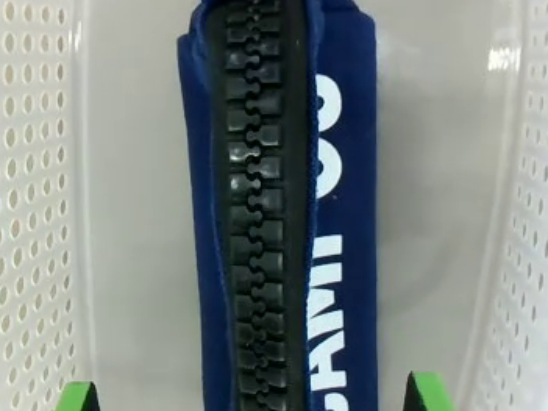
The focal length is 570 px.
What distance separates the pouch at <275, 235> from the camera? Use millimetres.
144
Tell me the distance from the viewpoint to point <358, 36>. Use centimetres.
19.5
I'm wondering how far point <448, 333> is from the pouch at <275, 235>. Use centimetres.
13.3
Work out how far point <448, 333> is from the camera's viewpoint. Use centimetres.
24.1
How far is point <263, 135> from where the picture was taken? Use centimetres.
14.1
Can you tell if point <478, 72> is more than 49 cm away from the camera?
No.
